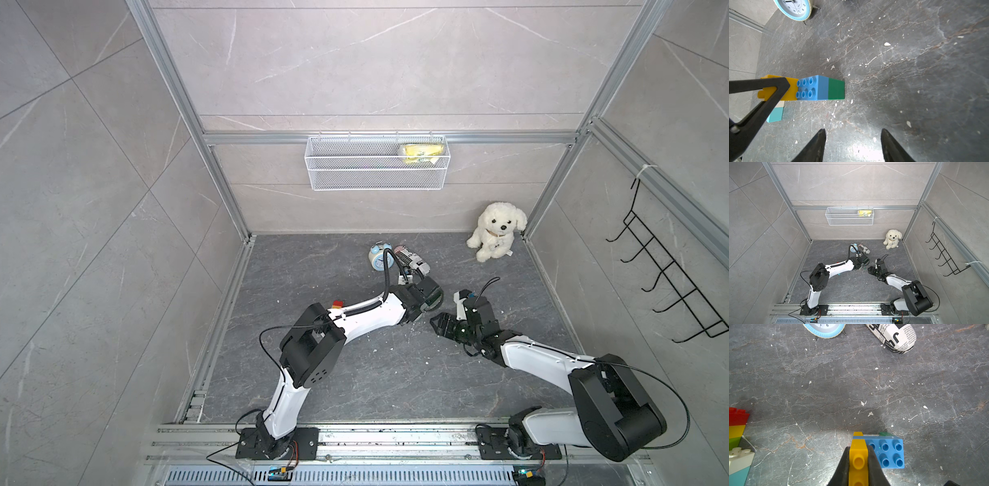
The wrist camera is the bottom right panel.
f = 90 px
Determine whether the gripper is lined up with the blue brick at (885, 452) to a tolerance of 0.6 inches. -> No.
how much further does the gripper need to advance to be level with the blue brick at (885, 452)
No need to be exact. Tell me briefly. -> The approach depth from the fingertips to the blue brick at (885, 452) is about 0.01 metres.
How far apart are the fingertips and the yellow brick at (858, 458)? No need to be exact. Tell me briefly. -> The separation between the fingertips and the yellow brick at (858, 458) measures 0.03 metres.
